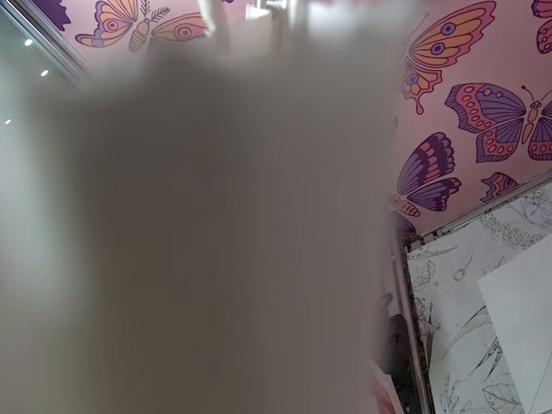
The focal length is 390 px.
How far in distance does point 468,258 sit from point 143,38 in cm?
69.4

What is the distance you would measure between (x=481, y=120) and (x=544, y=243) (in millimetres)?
236

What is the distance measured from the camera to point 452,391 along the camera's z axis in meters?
0.572

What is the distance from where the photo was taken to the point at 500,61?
0.652 meters

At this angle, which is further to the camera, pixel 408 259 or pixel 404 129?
pixel 408 259

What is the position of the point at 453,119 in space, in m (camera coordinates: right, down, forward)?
(0.327, -0.151, 0.718)

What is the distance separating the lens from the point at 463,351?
59.7 centimetres

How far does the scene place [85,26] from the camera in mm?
715

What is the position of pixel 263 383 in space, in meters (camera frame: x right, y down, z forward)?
(-0.003, 0.038, 0.095)

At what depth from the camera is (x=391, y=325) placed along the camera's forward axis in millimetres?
707

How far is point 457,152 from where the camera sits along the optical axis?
0.752 metres

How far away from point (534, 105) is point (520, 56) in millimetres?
92

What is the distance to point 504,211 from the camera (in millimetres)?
704

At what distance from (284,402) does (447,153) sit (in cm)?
71.3

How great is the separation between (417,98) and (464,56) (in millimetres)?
98

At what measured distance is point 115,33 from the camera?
0.715 m

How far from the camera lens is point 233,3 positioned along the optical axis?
26.01 inches

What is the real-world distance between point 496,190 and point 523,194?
0.080 m

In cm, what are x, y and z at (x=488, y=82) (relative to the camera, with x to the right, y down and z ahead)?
(36.8, -20.3, 67.3)

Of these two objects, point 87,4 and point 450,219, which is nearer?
point 87,4
